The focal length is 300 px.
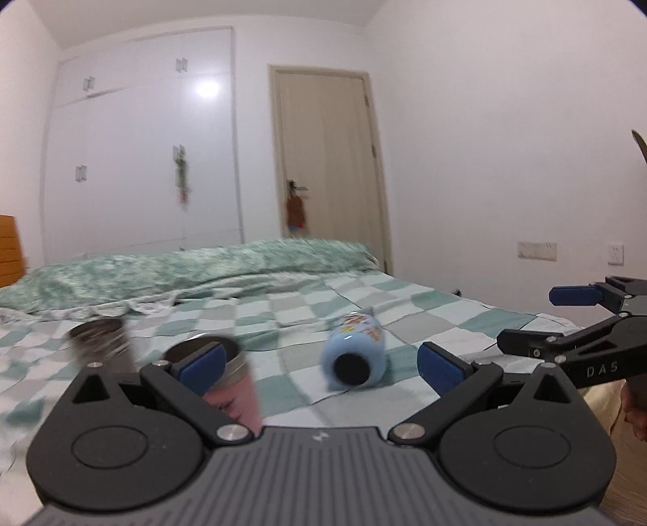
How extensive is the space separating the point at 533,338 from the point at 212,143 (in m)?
2.315

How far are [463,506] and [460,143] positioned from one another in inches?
77.57

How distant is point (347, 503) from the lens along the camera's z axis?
41 millimetres

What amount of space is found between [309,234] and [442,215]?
1001 mm

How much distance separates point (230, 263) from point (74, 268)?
729 mm

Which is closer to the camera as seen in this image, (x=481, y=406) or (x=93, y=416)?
(x=93, y=416)

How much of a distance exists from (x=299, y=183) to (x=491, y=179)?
139.0 cm

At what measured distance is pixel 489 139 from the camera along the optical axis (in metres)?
1.397

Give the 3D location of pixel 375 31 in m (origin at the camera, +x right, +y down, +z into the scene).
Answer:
(0.482, -2.206, 2.129)

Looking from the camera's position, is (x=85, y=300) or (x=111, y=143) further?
(x=111, y=143)

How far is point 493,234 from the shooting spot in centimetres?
153.0

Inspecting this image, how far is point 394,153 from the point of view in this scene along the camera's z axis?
2.322 m

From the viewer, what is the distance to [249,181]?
213.3 centimetres

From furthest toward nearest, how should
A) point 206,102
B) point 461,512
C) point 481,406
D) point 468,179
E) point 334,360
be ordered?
1. point 206,102
2. point 468,179
3. point 334,360
4. point 481,406
5. point 461,512

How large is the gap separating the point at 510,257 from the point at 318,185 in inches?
58.99

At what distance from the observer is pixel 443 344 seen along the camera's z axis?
0.426 m

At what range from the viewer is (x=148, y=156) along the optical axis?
6.118 feet

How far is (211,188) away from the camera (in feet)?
6.721

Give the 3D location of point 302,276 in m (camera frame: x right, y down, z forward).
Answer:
(-0.072, 0.023, 1.045)

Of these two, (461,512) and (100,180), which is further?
(100,180)

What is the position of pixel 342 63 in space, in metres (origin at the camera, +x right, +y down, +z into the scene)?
(0.174, -1.866, 2.269)

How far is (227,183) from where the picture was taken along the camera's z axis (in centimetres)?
208.1

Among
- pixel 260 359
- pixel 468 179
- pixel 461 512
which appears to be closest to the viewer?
pixel 461 512
